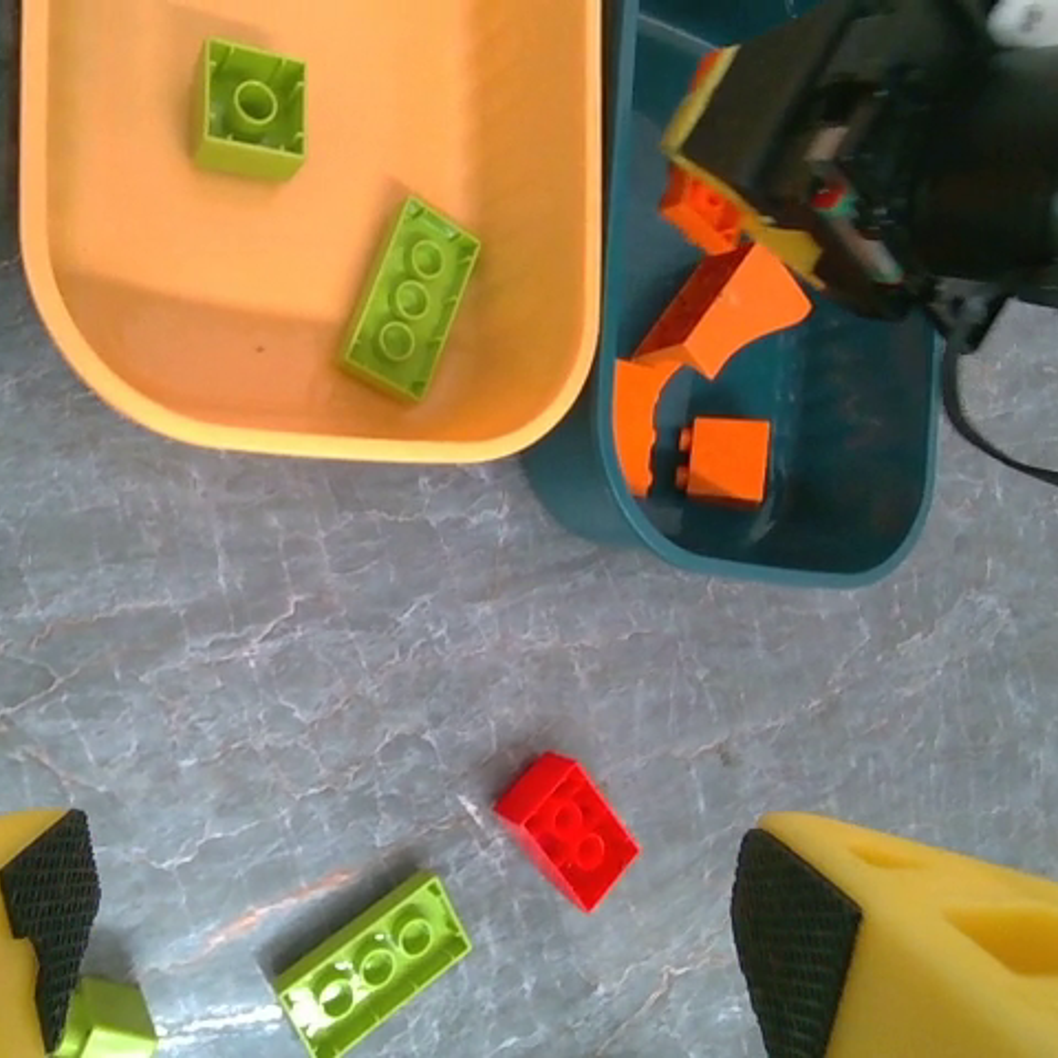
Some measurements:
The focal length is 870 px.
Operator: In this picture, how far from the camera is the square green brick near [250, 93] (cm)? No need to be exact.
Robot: 27 cm
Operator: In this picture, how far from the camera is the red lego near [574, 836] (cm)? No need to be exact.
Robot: 31 cm
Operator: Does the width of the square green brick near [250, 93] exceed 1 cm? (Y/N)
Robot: Y
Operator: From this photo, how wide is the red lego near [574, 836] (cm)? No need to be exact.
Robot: 3 cm
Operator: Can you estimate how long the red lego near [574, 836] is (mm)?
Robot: 52 mm
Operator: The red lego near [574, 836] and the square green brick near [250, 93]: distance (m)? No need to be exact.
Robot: 0.27 m
